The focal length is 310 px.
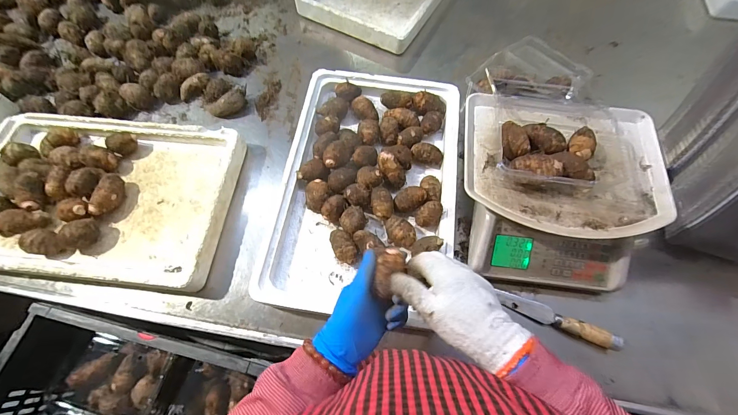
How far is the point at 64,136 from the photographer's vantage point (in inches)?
23.78

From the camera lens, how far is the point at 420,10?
75.4cm

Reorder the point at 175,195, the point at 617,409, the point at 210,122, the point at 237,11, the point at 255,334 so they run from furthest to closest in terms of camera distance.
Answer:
1. the point at 237,11
2. the point at 210,122
3. the point at 175,195
4. the point at 255,334
5. the point at 617,409

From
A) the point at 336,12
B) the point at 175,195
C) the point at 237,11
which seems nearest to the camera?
the point at 175,195

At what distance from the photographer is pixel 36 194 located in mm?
554

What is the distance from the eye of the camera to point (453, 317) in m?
0.31

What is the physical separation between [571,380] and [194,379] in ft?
2.08

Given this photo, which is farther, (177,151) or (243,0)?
(243,0)

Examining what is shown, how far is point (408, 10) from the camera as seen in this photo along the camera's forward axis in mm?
821

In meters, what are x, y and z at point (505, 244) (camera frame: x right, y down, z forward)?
(0.217, 0.059, 0.499)

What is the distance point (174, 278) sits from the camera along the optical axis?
0.50 meters

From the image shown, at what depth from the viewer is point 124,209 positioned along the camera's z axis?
57.4cm

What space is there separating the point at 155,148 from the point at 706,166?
96.7 centimetres

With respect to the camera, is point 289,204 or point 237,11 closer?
point 289,204

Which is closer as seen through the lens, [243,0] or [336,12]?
[336,12]

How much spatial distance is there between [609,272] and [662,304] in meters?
0.19

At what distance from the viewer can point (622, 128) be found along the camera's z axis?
0.53 metres

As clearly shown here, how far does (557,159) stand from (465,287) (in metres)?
0.26

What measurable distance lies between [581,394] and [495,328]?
0.08m

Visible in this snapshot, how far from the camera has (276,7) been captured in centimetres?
82.7

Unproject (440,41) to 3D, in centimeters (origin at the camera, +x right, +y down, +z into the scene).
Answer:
(17.9, -41.7, 78.8)

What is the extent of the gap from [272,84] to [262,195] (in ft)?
0.92

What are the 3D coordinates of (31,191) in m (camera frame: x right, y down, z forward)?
(-0.588, -0.028, 0.548)
